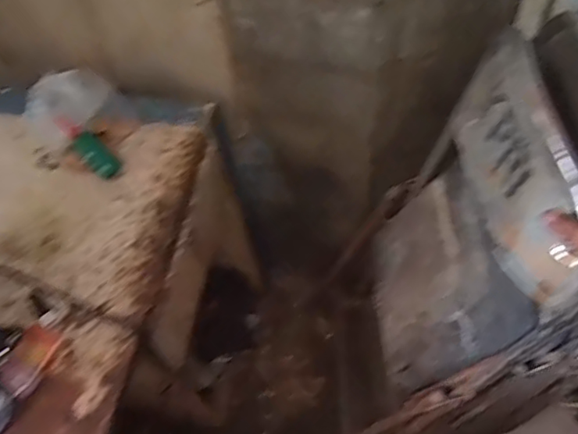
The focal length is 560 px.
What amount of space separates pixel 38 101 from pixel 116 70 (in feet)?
0.710

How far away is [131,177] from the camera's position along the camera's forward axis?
0.885 m

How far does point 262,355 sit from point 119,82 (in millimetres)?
784

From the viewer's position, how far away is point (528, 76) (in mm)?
651

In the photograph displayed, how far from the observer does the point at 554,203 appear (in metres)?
0.604

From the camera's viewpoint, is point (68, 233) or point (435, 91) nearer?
point (68, 233)

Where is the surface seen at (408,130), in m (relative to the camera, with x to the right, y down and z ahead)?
(0.219, -0.158, 1.029)

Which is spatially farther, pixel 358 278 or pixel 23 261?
pixel 358 278

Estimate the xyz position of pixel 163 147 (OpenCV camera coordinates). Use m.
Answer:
(-0.205, -0.114, 0.914)

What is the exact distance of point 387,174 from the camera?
44.72 inches

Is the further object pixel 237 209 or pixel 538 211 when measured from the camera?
pixel 237 209

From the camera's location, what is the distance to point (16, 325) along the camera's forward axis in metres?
0.783

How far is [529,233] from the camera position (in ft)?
2.107

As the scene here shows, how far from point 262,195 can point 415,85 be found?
45.8 cm

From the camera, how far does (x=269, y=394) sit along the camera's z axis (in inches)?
56.14

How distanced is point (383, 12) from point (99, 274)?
22.33 inches

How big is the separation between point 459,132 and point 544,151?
0.194 meters

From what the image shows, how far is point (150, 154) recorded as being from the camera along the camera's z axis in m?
0.910

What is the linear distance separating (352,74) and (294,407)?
832 mm

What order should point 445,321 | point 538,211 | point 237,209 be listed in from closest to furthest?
1. point 538,211
2. point 445,321
3. point 237,209

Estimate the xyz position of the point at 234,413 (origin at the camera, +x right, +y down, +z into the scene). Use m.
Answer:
(-0.126, 0.456, 1.301)

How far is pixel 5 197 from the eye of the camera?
895 millimetres

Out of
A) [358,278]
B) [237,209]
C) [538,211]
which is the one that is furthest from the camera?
[358,278]
